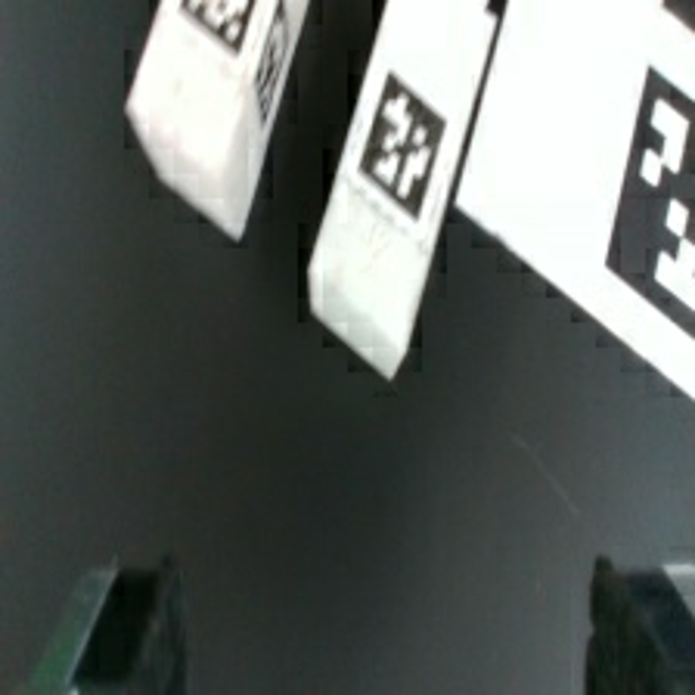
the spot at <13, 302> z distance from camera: 165 mm
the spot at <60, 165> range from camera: 171 mm
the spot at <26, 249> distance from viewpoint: 167 mm
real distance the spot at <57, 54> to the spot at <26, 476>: 84 mm
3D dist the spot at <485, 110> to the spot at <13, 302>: 168 mm
